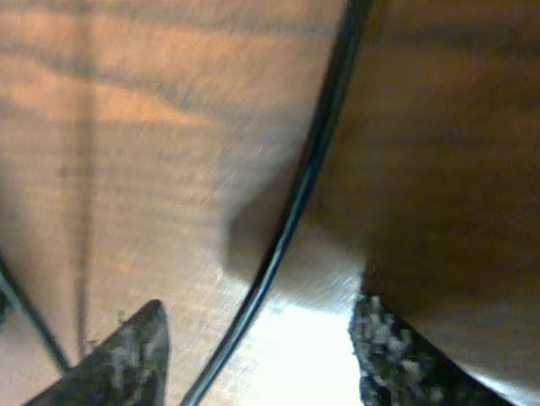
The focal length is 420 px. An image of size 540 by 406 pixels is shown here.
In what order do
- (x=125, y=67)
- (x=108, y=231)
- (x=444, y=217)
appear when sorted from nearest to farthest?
(x=444, y=217) < (x=125, y=67) < (x=108, y=231)

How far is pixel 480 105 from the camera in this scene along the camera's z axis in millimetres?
74

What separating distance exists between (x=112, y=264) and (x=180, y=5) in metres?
0.08

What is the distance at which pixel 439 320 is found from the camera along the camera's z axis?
0.09 m

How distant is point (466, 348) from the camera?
3.47 inches

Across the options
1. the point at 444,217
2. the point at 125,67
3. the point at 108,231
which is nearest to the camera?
the point at 444,217

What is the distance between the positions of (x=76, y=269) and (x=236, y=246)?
2.64 inches

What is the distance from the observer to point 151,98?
0.11 m

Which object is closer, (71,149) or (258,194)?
(258,194)

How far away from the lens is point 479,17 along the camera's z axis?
71mm

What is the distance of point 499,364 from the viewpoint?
3.38 inches

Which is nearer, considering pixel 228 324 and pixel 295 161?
pixel 295 161

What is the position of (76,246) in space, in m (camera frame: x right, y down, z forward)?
(-0.064, 0.014, 0.136)

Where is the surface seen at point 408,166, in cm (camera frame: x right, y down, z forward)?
(2.7, -0.7, 8.3)

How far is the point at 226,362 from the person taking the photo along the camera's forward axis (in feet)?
0.39

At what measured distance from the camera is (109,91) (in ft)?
0.37

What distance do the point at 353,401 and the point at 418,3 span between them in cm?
9.0

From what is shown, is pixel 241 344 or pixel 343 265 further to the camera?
pixel 241 344

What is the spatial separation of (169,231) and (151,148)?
24 mm

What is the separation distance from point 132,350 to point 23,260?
0.10 meters

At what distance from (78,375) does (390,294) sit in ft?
0.21

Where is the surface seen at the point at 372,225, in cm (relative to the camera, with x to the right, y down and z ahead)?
(2.2, 0.5, 9.0)

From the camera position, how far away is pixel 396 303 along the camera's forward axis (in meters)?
0.09
